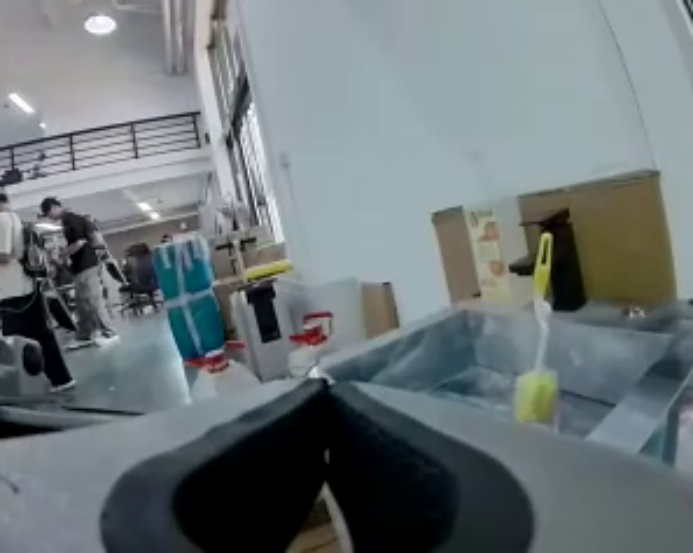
Operator: From this vantage point, how far off is the brush seen at (540,299) (feet)? Answer in JSON.
Robot: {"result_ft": 1.4}
Operator: Would pixel (444,281) be farther from the viewpoint than pixel (299,311)? Answer in JSON.
Robot: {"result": false}
Operator: If I drew a straight line from pixel (299,311) to pixel (444,281), how long would it be (feet)? Answer in JSON.
Robot: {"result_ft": 2.4}
Operator: Which of these is closer to the viewer: pixel (218,131) or pixel (351,274)? Answer in JSON.
Robot: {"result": "pixel (351,274)"}
Operator: Which of pixel (178,306) or pixel (528,176) is the shorter distance from the camera? Answer in JSON.
Robot: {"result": "pixel (528,176)"}
